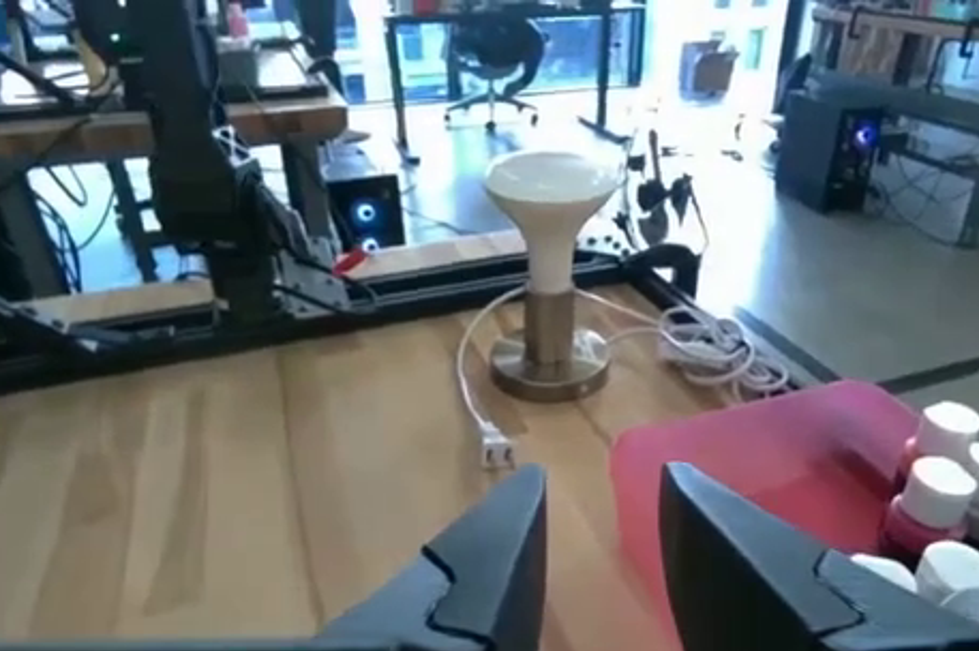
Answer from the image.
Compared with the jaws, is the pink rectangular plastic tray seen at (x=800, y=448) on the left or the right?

Right.

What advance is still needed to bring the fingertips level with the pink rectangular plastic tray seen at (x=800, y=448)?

307 millimetres.

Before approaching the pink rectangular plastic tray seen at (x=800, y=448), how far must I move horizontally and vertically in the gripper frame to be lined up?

Right by 148 millimetres, down by 143 millimetres.

